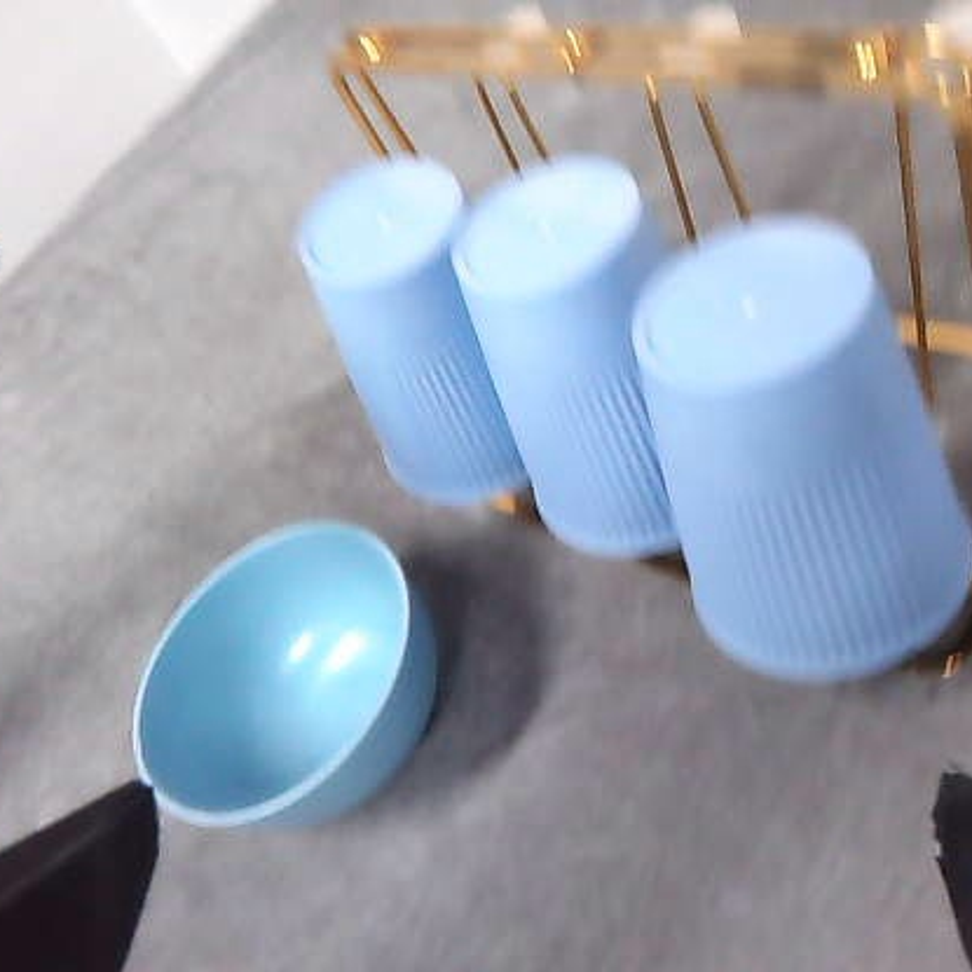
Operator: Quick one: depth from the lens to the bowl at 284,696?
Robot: 428 millimeters
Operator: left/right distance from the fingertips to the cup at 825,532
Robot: right: 66 millimeters
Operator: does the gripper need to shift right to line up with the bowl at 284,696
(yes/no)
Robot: no
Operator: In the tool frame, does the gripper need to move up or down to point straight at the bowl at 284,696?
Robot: down
